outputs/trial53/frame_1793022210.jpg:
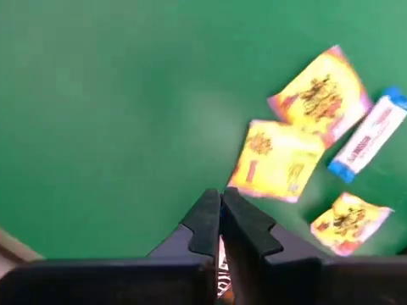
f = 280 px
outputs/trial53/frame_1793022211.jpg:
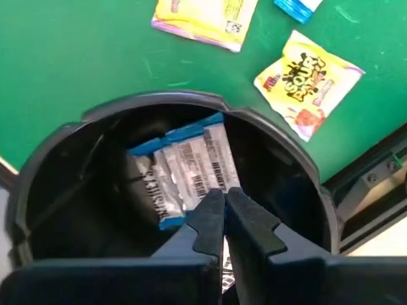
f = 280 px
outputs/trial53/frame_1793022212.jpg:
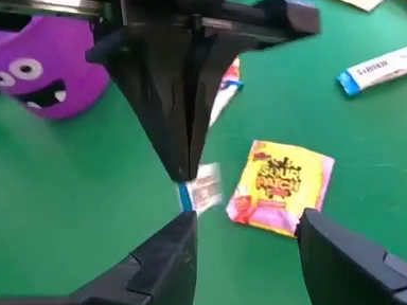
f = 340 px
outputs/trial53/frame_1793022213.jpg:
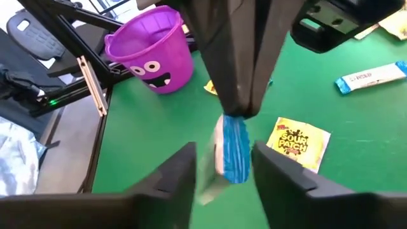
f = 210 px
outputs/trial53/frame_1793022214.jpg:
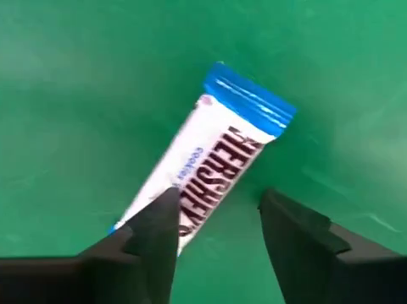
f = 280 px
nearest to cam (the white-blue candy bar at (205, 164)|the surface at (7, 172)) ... the white-blue candy bar at (205, 164)
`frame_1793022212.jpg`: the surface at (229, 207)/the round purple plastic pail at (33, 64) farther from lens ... the round purple plastic pail at (33, 64)
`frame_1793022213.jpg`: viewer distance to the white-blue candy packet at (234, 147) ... 8.6 cm
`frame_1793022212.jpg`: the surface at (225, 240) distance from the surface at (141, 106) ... 16.1 cm
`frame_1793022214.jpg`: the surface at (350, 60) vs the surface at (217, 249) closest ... the surface at (350, 60)
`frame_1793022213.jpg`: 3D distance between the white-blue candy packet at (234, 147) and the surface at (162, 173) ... 3.3 cm
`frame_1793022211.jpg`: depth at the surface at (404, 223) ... 28.3 cm
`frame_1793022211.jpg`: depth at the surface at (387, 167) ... 25.2 cm
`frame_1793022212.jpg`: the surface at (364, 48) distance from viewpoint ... 36.9 cm
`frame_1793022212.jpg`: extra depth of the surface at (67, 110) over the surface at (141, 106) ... 24.4 cm
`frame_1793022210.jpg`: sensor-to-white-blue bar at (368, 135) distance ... 26.9 cm
